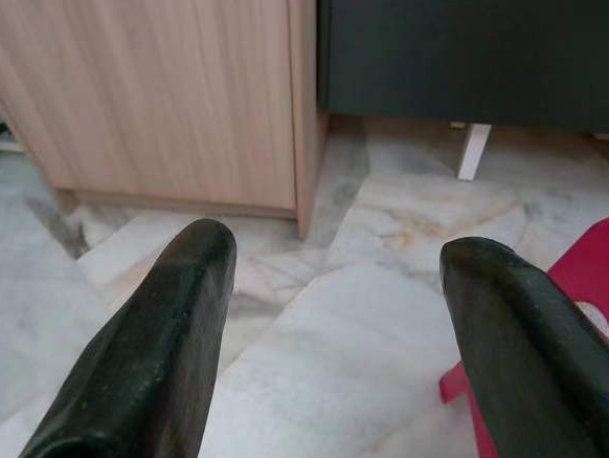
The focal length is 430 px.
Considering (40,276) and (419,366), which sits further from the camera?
(40,276)

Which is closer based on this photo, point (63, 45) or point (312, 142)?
point (63, 45)

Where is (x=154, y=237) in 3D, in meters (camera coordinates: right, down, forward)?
(-0.324, 0.019, 0.920)

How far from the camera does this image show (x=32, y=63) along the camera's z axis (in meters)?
0.701

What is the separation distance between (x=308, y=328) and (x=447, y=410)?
0.263 m

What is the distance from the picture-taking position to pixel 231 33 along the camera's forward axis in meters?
0.613

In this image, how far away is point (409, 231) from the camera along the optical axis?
926 mm

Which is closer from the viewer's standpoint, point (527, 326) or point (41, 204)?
point (527, 326)

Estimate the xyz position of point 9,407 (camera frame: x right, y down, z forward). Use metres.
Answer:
(-0.469, 0.284, 0.681)

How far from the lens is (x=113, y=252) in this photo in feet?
2.932

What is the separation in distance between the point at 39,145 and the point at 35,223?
0.713 ft

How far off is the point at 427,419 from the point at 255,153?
0.523 m

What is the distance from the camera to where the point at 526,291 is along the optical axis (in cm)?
7.1

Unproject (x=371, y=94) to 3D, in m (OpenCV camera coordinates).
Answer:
(0.132, -0.262, 0.828)

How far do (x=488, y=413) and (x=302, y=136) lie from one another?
0.688 metres

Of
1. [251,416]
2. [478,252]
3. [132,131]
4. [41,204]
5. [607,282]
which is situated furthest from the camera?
[41,204]

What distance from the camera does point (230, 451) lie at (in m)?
0.629

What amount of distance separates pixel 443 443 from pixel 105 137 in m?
0.773

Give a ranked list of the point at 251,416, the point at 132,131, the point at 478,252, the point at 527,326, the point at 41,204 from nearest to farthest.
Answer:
the point at 527,326, the point at 478,252, the point at 251,416, the point at 132,131, the point at 41,204

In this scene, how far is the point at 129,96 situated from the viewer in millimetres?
719

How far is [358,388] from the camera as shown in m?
0.689

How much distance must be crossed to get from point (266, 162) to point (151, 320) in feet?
2.386

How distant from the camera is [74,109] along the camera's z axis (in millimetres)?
756
